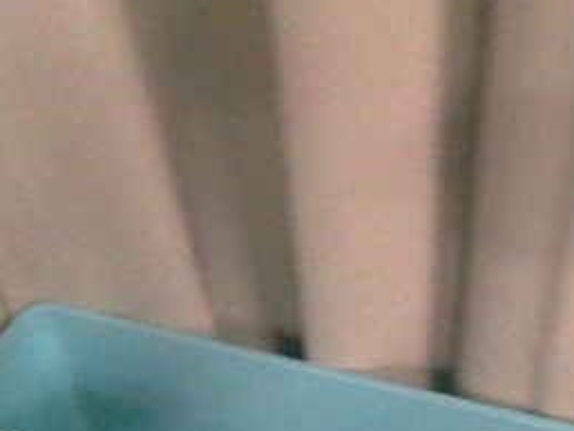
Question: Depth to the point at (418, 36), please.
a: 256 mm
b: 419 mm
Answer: a

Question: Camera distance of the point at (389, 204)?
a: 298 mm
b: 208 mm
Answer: a

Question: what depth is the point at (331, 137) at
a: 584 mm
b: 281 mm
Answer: b

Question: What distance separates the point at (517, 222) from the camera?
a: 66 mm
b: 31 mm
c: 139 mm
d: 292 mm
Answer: d

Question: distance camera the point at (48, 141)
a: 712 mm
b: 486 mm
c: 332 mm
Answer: c

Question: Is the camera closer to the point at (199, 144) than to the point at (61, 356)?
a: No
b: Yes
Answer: b

